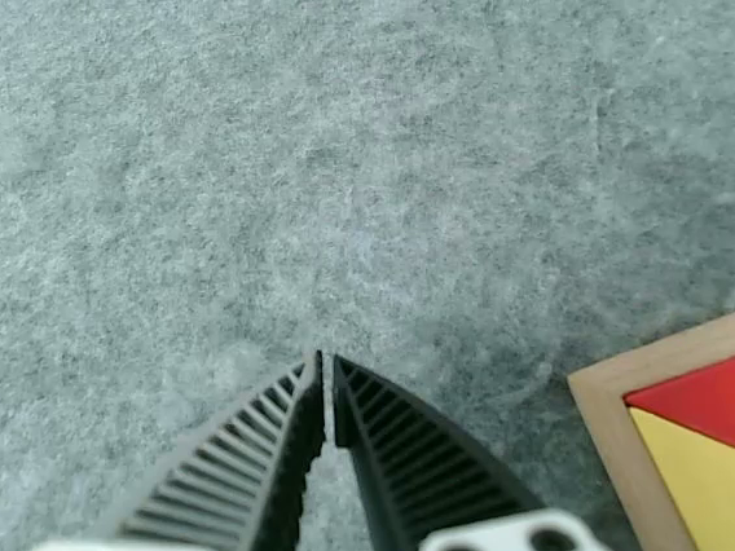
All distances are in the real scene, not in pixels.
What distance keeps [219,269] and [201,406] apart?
0.043 m

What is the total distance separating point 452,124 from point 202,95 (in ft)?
0.317

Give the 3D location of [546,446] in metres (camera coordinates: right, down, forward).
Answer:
(0.043, 0.041, 0.140)

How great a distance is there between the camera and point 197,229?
196mm

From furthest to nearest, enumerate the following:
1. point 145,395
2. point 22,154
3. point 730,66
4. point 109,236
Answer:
point 22,154
point 109,236
point 145,395
point 730,66

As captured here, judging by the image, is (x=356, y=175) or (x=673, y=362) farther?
(x=356, y=175)

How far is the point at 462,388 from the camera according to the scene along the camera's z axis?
5.93 inches

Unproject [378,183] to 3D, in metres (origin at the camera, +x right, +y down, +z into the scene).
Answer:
(0.003, -0.029, 0.180)

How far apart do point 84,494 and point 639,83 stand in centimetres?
20.0

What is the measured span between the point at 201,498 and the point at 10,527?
0.440 ft

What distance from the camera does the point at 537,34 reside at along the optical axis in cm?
18.1

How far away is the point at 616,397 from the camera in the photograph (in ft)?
0.437

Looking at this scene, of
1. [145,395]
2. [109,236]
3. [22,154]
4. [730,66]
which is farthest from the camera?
[22,154]

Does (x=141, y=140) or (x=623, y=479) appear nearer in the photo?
(x=623, y=479)

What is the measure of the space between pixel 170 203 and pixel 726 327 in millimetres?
170

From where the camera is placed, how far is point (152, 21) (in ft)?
0.793

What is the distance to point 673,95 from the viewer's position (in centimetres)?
16.0

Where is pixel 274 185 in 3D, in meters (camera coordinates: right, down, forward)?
(-0.030, -0.029, 0.192)

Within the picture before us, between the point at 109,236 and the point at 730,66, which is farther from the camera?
the point at 109,236

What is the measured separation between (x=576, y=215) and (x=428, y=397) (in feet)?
0.207

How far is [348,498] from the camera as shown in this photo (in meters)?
0.150

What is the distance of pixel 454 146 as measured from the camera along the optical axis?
0.578 feet

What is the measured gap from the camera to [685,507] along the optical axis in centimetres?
12.3
